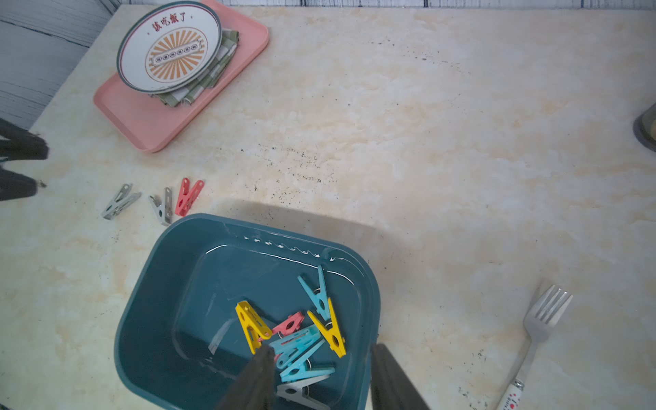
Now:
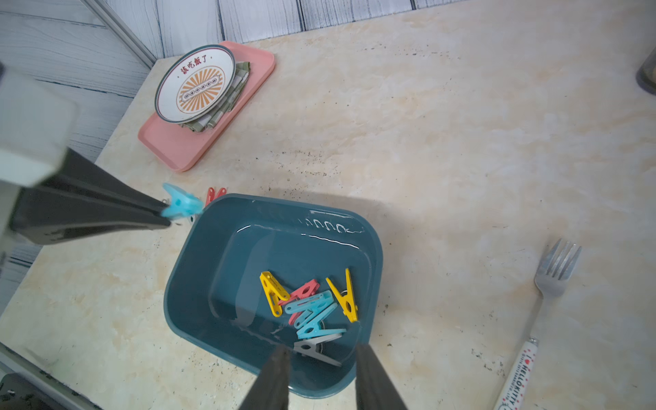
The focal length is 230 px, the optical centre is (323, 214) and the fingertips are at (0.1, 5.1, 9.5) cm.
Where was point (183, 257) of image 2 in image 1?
[143, 281]
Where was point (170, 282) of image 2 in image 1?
[126, 313]
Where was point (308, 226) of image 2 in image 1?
[292, 251]
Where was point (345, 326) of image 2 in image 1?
[333, 365]
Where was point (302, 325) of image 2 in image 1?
[286, 365]
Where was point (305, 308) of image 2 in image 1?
[290, 346]
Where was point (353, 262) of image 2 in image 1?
[343, 291]
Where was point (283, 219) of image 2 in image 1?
[262, 242]
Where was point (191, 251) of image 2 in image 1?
[152, 275]
